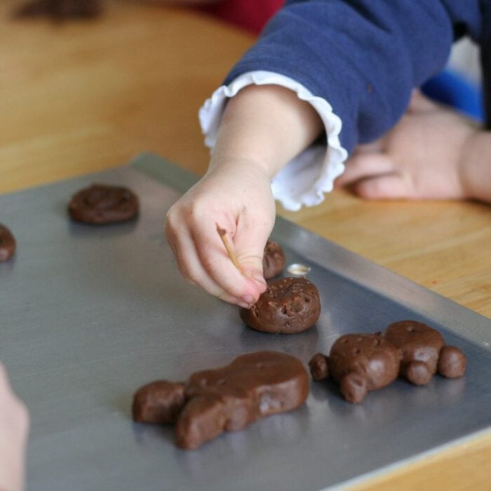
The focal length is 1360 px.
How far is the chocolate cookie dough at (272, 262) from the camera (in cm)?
79.6
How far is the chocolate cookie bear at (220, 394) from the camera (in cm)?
65.1
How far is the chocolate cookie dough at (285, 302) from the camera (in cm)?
73.0
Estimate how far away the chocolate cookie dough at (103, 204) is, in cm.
88.1
